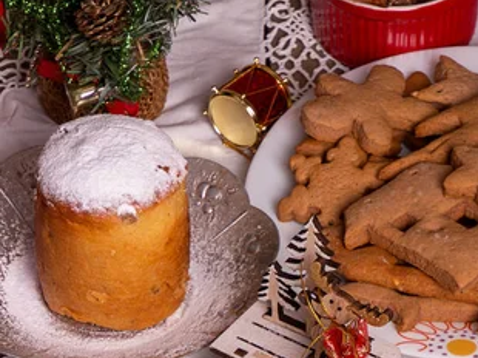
Measure the width of the cream-topped cake @ <113, 222> from the image. (Unit: centimetres) Number only. 8.2
What is the longest measurement of the cream-topped cake @ <113, 222> in centimetres? Number only. 11.6
How much is the distance from the red ramekin dish @ <392, 25> to the cream-topped cake @ <113, 222> in centimetres? Number only. 30.4
